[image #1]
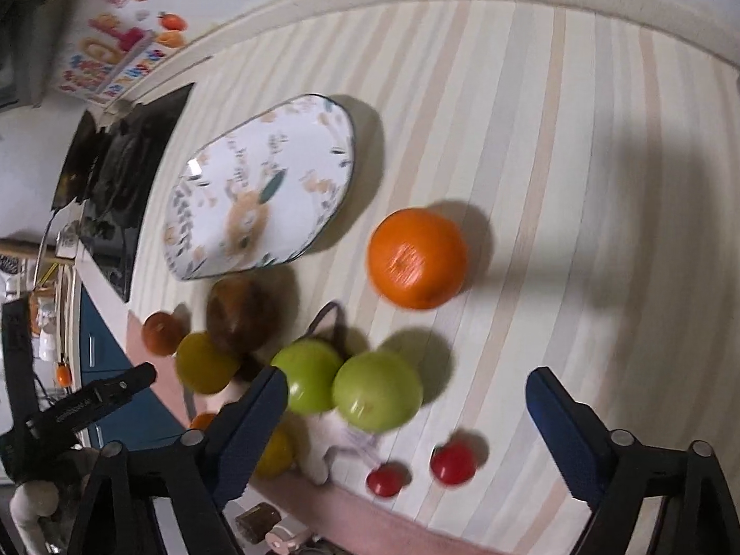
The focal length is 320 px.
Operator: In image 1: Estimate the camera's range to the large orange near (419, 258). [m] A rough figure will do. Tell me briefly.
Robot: Somewhere near 0.18 metres.
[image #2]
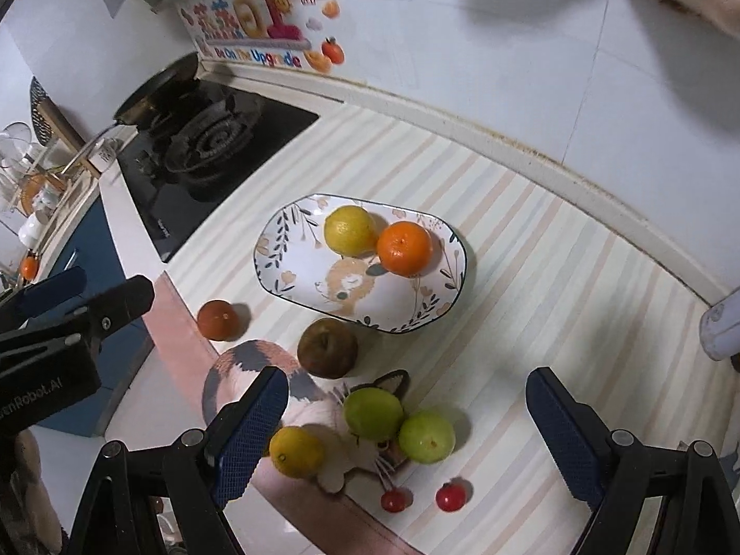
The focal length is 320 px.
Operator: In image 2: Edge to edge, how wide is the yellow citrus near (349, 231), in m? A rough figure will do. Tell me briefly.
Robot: 0.07 metres or so.
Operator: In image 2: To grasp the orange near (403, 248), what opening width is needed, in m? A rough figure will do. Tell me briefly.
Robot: Roughly 0.06 metres.
